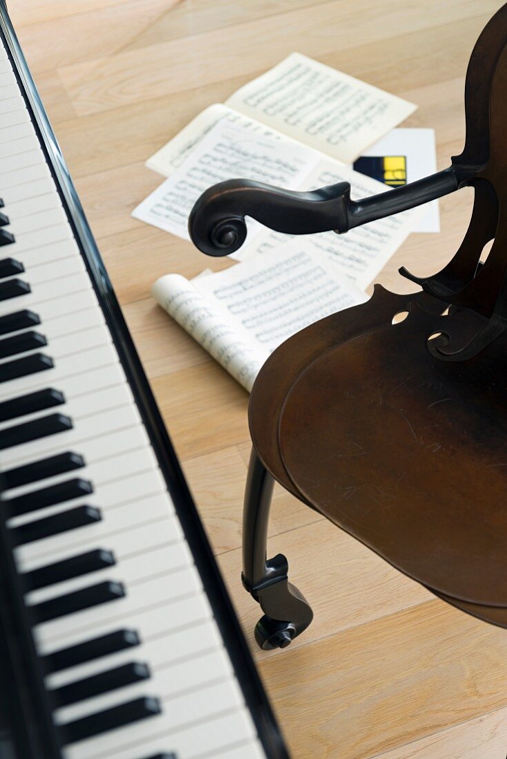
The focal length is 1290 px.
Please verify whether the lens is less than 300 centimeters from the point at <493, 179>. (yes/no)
yes
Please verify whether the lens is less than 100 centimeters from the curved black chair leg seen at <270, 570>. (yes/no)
no
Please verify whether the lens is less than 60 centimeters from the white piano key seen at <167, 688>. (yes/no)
no
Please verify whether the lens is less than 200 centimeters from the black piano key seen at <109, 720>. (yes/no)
yes
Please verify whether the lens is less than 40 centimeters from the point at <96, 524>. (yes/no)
no
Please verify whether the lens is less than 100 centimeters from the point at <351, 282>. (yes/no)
no
